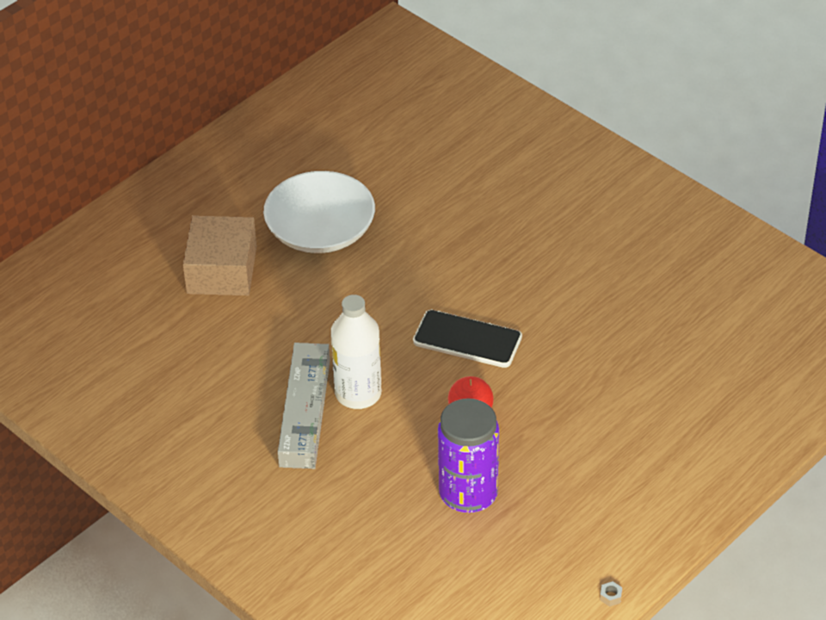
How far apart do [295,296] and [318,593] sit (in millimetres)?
526

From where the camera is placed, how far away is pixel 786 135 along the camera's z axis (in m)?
4.395

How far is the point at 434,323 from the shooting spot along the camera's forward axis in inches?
122.69

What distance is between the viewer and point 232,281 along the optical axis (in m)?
3.151

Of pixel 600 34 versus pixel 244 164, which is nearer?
pixel 244 164

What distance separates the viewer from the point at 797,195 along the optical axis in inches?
168.31

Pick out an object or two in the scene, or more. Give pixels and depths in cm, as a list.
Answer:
- phone [467, 338]: 309.5 cm
- bowl [319, 211]: 328.3 cm

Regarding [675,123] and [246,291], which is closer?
[246,291]

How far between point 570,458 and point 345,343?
0.337m

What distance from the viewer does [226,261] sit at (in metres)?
3.135

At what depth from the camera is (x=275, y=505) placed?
9.538 feet

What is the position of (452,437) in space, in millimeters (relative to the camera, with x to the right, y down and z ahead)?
(49, 160, 2790)

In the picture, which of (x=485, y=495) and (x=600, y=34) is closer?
(x=485, y=495)

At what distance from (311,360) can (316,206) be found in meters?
0.337

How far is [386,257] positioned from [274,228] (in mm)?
170

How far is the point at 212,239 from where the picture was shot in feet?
10.386

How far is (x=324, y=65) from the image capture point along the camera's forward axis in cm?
351.9

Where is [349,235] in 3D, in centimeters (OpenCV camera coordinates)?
(-9.3, -10.9, 324.3)
